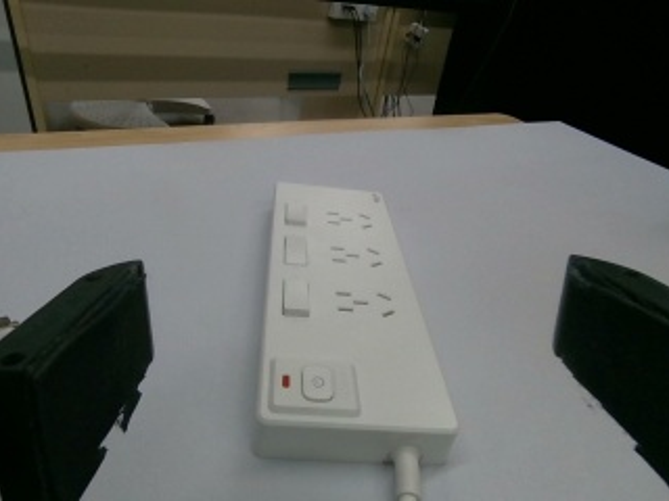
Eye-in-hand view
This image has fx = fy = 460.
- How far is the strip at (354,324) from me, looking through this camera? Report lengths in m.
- 0.236 metres
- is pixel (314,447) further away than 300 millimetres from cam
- No
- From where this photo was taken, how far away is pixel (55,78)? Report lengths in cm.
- 124.9 centimetres
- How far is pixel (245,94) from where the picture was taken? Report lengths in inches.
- 61.0 inches
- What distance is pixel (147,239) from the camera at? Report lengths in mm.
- 306 millimetres
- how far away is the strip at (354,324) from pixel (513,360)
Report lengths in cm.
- 10.2 centimetres
